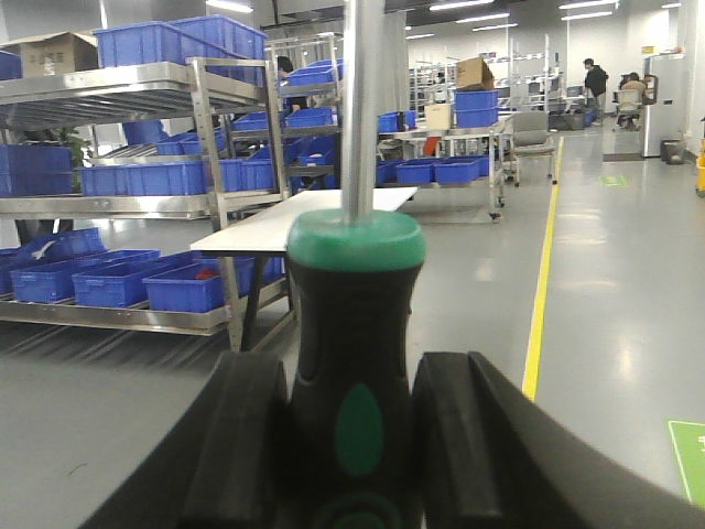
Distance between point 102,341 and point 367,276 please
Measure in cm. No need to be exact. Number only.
325

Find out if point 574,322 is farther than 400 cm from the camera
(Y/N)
N

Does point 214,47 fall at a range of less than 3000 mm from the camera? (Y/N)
Y

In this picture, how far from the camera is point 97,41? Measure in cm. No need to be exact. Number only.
205

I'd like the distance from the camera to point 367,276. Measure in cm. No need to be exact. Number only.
9

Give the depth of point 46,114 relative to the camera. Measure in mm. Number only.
2683

